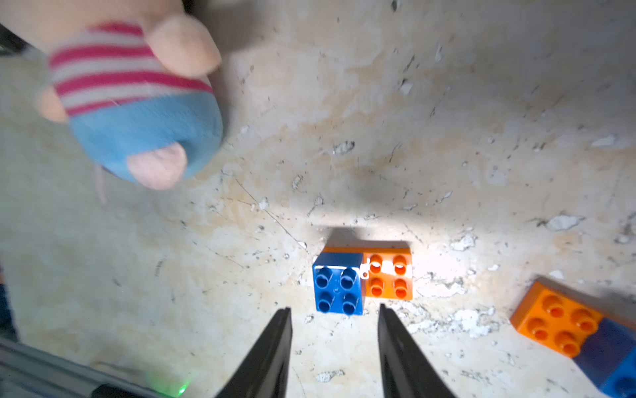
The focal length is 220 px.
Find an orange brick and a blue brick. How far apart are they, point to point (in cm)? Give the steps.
Orange brick: pixel (555, 321), depth ≈ 13.2 cm
Blue brick: pixel (339, 285), depth ≈ 13.9 cm
Difference in the image plane ≈ 12.9 cm
Depth difference = 13.9 − 13.2 = 0.7 cm
Distance = √(difference in the image plane² + depth difference²) = √(12.9² + 0.7²) = 12.9 cm
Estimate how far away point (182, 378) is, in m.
0.232
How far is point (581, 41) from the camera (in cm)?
11.7
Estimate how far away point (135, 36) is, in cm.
10.7
